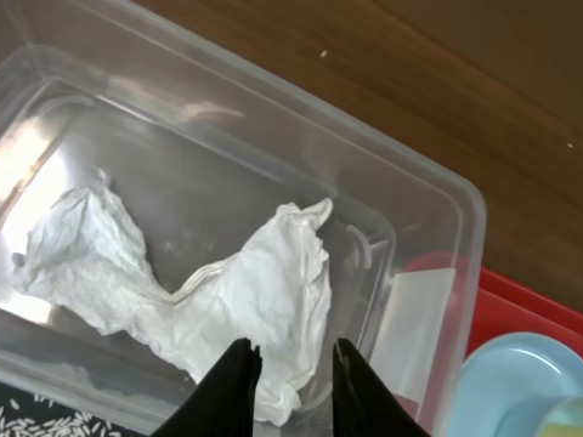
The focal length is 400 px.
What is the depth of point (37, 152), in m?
0.269
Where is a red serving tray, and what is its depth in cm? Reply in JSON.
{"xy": [515, 310], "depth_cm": 34.7}
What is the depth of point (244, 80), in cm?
22.8
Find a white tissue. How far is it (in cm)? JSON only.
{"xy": [253, 296], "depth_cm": 25.7}
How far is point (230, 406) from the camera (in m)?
0.067
